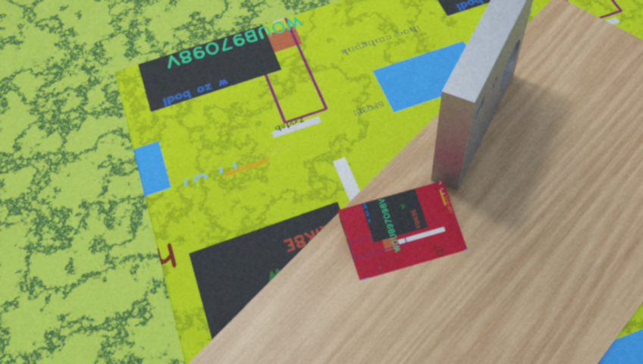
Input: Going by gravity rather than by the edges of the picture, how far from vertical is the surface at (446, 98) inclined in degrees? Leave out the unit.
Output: 0
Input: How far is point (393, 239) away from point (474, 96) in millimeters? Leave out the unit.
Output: 148
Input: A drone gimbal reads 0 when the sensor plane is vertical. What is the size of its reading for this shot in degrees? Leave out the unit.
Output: 59
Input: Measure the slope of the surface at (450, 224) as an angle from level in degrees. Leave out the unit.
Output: 14
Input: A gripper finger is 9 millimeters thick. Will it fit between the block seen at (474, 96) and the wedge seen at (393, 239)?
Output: no
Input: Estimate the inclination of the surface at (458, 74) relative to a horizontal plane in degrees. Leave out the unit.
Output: 0
